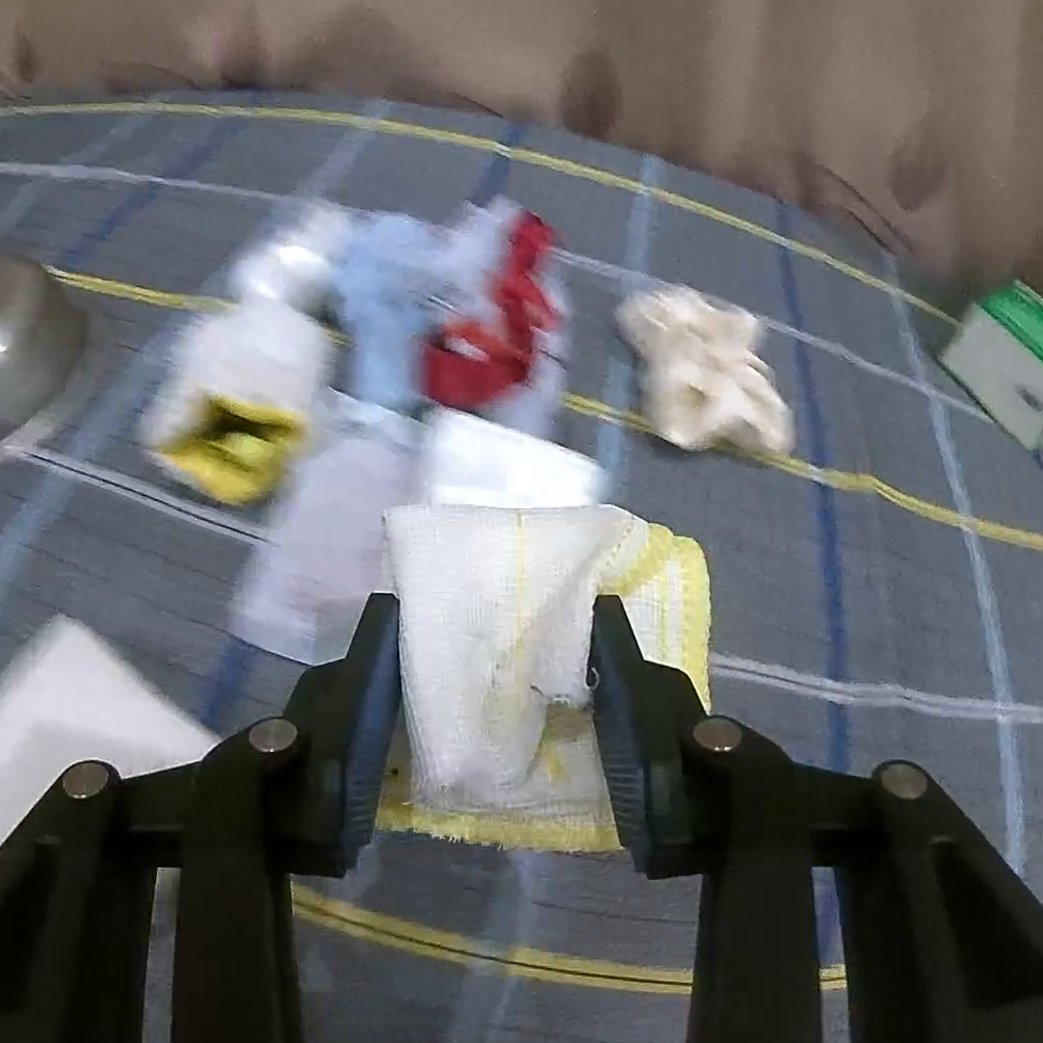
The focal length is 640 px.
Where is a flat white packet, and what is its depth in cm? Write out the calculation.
Pixel: (510, 468)
Opposite edges: (421, 455), (602, 472)
Apparent size = √((602 - 421)² + (472 - 455)²) = 182 px
True size ≈ 6.4 cm
Depth = focal length × true size / apparent size = 640 × 6.4 / 182 = 22.5 cm
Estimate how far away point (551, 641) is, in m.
0.111
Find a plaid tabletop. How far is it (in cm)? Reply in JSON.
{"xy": [915, 577], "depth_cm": 24.7}
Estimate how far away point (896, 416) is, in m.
0.322
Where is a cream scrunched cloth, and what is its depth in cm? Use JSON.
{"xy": [707, 369], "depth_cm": 26.4}
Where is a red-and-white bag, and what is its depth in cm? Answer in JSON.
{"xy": [489, 328], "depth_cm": 22.5}
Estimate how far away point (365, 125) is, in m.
0.425
